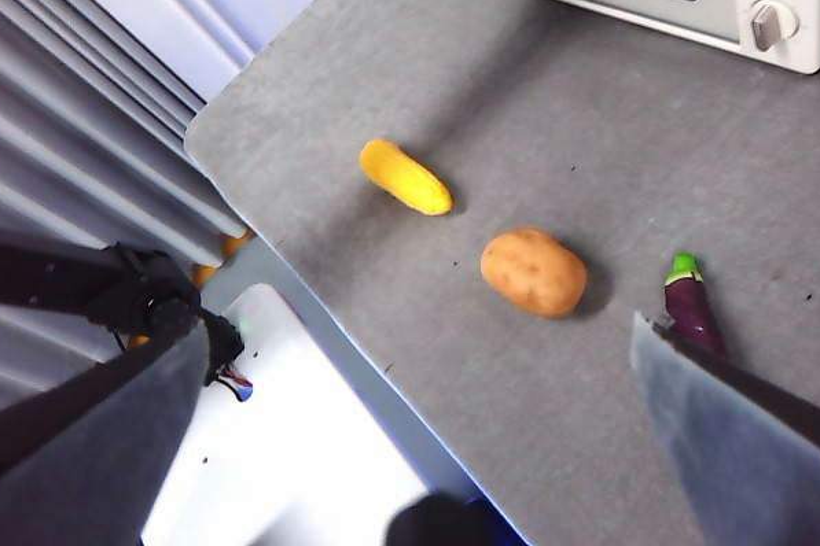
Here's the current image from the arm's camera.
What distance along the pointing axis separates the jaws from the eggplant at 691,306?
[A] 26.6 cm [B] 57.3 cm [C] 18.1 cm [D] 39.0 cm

[A] 26.6 cm

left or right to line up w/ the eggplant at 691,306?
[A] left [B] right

[B] right

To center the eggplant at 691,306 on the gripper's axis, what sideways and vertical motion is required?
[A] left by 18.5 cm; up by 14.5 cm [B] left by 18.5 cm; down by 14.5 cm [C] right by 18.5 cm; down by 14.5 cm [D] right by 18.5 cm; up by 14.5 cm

[C] right by 18.5 cm; down by 14.5 cm

